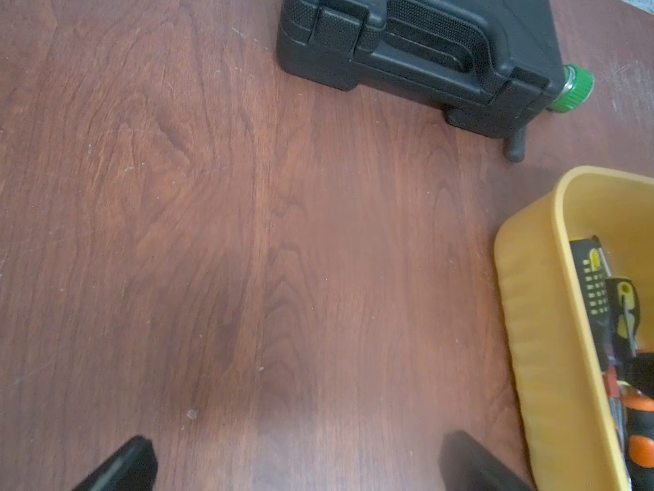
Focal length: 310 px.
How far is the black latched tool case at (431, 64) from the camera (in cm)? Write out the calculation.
Physical size: about 22.3 cm
Edge pixels: (280, 64), (562, 64)
Apparent size = 562 - 280 = 282 px
Depth = focal length * physical size / apparent size = 310 * 22.3 / 282 = 24.5 cm
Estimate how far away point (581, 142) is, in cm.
33.0
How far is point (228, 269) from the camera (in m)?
0.201
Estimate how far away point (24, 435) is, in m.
0.154
